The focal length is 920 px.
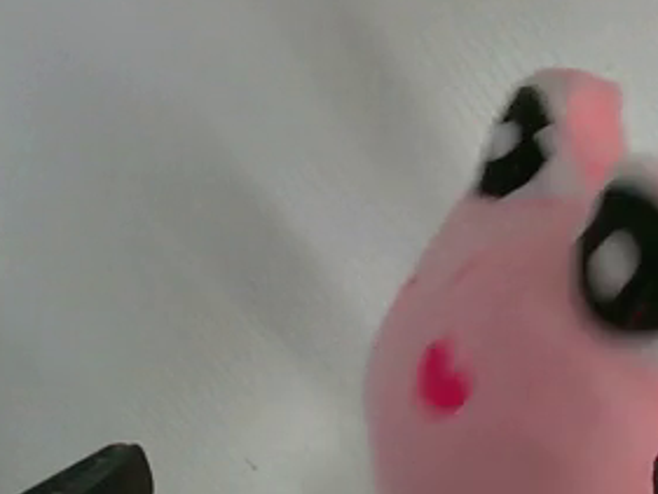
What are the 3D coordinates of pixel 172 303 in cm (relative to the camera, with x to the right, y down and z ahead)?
(-6.1, 2.3, 36.5)

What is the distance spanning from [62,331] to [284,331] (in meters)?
0.086

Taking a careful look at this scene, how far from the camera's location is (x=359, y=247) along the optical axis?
373 mm

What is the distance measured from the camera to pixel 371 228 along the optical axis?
1.224 ft

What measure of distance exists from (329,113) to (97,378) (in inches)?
5.45

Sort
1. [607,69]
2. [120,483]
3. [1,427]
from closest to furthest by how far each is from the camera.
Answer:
[120,483], [1,427], [607,69]

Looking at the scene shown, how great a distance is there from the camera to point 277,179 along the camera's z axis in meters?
0.369

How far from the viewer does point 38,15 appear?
0.361 m

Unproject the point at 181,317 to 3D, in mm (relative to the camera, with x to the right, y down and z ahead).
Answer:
(-58, 28, 365)

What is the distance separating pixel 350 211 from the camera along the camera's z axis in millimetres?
372

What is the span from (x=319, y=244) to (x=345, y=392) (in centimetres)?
6.1

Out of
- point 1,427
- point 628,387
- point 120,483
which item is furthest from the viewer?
point 1,427

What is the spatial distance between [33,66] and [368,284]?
0.152 meters

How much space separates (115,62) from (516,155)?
8.25 inches

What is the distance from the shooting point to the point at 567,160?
0.631ft

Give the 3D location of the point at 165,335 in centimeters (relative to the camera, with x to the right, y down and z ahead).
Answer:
(-6.4, 3.6, 36.4)

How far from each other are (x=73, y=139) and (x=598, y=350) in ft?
0.808

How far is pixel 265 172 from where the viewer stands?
0.369 meters

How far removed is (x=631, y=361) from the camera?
0.173m

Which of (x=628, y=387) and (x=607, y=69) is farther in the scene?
(x=607, y=69)

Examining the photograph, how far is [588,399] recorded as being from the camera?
0.176m

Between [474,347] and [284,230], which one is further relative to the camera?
[284,230]

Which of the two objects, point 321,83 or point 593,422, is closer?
point 593,422
